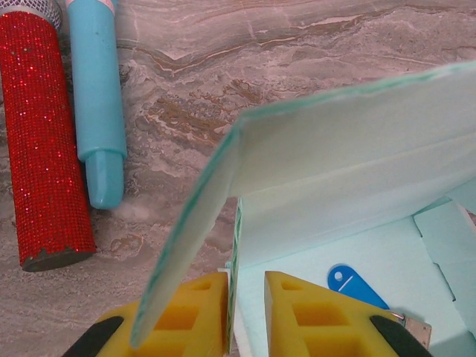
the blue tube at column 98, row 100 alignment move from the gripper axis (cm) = 10.5 left / 3.3 up
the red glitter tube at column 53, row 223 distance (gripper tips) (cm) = 13.4
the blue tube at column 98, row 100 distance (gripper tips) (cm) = 17.8
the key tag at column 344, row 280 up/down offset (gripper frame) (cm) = 8.0 down
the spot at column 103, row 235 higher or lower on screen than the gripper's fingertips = higher
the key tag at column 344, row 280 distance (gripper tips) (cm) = 13.6
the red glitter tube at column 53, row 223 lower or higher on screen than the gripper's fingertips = higher
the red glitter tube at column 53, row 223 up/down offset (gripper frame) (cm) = 2.4 down
